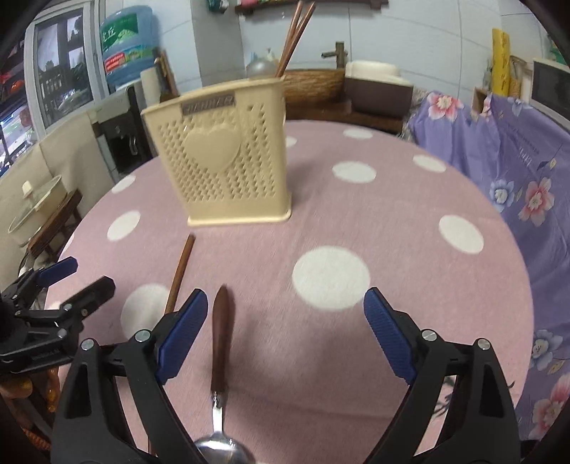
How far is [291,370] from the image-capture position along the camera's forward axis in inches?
5.43

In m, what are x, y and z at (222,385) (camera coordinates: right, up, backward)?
(-0.047, -0.114, -0.127)

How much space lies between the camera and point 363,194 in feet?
0.95

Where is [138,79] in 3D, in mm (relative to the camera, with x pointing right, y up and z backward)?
(-628, 646, -607)

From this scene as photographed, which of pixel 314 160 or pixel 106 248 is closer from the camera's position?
pixel 106 248

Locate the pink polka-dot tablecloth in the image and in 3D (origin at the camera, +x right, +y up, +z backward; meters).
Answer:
(391, 200), at (0.145, 0.040, -0.274)

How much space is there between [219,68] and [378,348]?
118.1 cm

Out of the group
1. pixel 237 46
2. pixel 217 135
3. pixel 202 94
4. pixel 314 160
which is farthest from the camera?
pixel 237 46

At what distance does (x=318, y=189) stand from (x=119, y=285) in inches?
11.61

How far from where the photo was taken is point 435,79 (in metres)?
0.72

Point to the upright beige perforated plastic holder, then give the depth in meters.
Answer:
[227, 157], 0.201 meters

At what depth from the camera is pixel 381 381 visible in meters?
0.12

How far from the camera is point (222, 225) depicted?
0.868 ft

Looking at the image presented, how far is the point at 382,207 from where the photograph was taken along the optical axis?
0.870 ft

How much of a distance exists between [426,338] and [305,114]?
2.509ft

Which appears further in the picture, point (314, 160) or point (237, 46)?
point (237, 46)

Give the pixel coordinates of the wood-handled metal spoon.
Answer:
[220,360]

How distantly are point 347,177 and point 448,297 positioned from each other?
0.23 meters

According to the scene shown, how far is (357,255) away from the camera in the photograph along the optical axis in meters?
0.21

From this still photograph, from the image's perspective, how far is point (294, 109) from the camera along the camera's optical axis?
70.8cm
